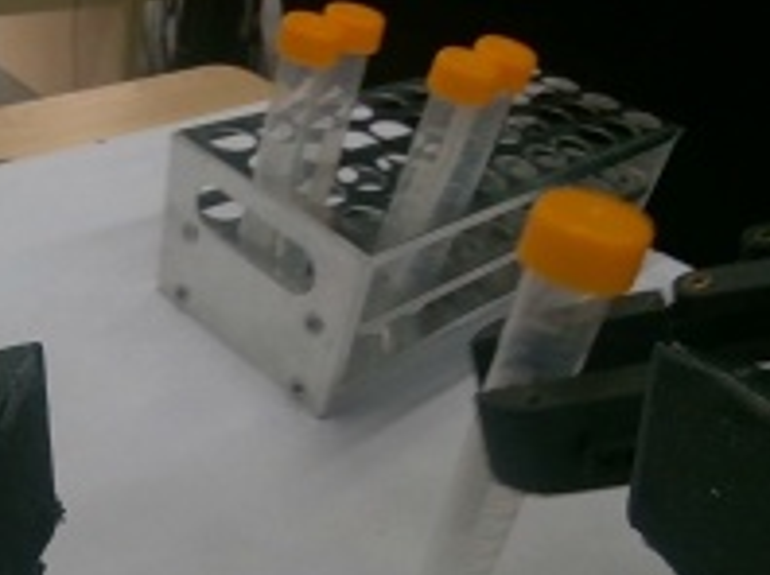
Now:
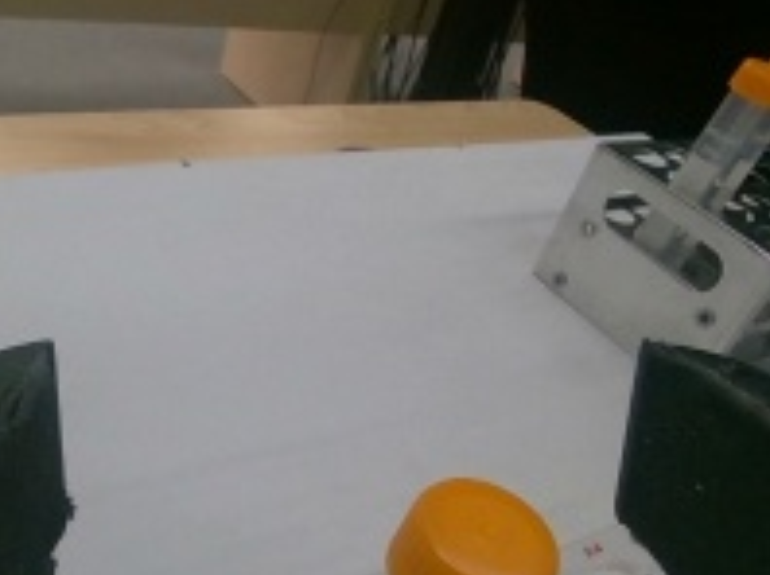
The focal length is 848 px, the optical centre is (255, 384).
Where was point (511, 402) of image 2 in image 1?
[93, 476]
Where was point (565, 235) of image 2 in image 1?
[172, 242]
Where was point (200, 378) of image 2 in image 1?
out of view
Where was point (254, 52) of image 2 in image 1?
[22, 37]
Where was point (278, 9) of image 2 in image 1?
out of view
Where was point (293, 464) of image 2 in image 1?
out of view
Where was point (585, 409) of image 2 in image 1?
[191, 462]
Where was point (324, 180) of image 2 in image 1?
out of view
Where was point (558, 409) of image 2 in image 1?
[154, 471]
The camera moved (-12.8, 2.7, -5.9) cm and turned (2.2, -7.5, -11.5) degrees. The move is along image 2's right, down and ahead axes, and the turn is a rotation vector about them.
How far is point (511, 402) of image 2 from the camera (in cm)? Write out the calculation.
Same point in image 1: (93, 476)
Lens distortion: small
Corrected for the turn = (93, 476) rotated by (-2.2, 7.5, 11.5) degrees = (187, 484)
Disparity in x = 187 - 511 = -324 px
Pixels from centre = 187 - 255 = -68 px
Depth = (focal length * move right - pixels from centre * move ahead) / disparity = (848 * (-12.8) - (-68) * (-5.9)) / (-324) = (-10854.4 - 401.2) / (-324) = -11255.6 / (-324) = 34.7 cm
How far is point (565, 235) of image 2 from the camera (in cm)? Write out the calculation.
Same point in image 1: (172, 242)
Lens distortion: small
Corrected for the turn = (172, 242) rotated by (-2.2, 7.5, 11.5) degrees = (309, 273)
Disparity in x = 309 - 565 = -256 px
Pixels from centre = 309 - 255 = 54 px
Depth = (focal length * move right - pixels from centre * move ahead) / disparity = (848 * (-12.8) - 54 * (-5.9)) / (-256) = (-10854.4 - (-318.6)) / (-256) = -10535.8 / (-256) = 41.2 cm
